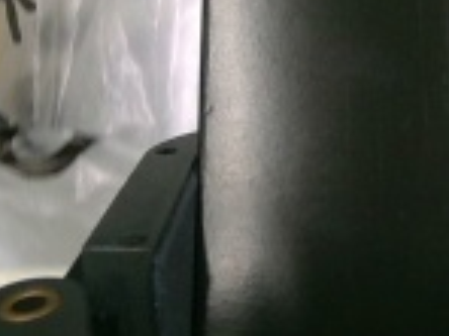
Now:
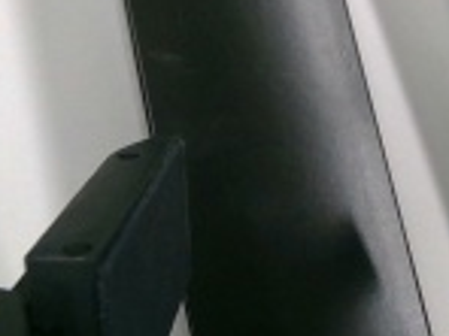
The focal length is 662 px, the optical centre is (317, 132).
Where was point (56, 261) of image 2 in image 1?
on the gripper
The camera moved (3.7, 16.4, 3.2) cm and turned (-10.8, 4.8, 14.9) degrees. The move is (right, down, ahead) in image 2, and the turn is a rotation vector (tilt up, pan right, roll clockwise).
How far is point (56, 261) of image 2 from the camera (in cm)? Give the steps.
In image 1: it moves with the camera, so can't triangulate
Depth by eye ≈ 6.6 cm
